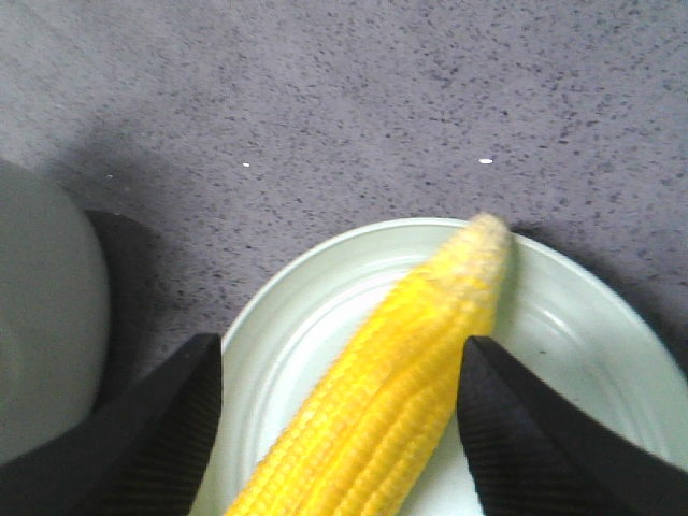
<question>Please check if the fingers are aligned to the pale green round plate at 574,332 within 2 in. True or false?</question>
<answer>false</answer>
<question>How far forward must the end effector still travel before its fingertips draw level with the pale green round plate at 574,332? In inches, please.</question>
<answer>2.6 in</answer>
